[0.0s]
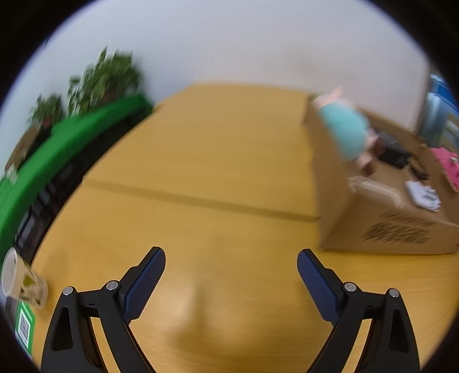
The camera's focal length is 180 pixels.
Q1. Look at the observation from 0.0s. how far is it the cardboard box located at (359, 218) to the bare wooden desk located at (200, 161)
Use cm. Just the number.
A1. 23.9

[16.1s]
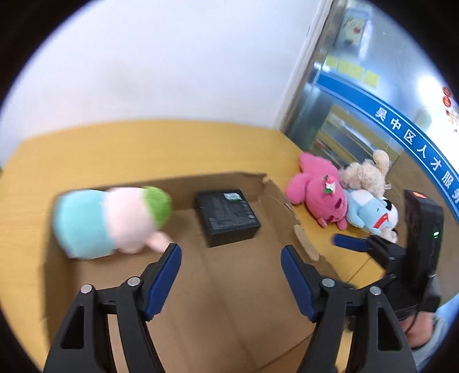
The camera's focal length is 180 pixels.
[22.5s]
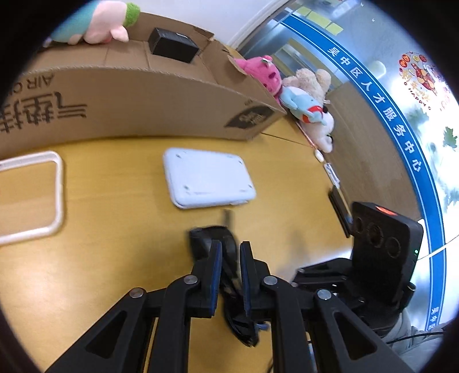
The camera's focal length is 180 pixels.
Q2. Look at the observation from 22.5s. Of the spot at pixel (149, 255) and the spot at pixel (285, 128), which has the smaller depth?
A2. spot at pixel (149, 255)

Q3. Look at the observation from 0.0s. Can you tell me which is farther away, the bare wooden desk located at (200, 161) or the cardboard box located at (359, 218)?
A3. bare wooden desk

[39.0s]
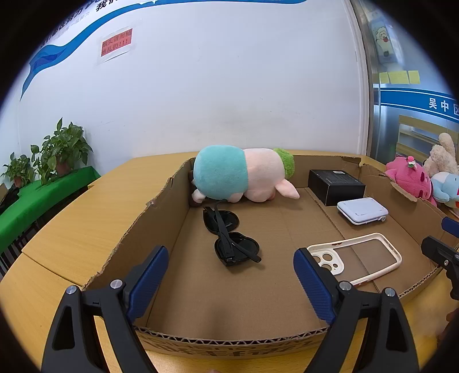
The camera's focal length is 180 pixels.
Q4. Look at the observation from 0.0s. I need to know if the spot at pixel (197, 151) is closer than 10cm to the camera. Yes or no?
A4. No

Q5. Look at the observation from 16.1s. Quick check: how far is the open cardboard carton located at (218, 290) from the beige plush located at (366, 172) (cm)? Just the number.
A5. 52.7

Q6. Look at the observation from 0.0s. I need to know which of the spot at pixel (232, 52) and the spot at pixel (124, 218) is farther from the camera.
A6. spot at pixel (232, 52)

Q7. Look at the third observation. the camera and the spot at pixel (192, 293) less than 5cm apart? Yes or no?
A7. No

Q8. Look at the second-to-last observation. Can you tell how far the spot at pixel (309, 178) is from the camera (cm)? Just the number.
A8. 43.6

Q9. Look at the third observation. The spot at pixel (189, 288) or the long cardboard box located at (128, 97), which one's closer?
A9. spot at pixel (189, 288)

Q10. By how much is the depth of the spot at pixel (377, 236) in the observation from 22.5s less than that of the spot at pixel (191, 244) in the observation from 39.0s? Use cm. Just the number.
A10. 12.4

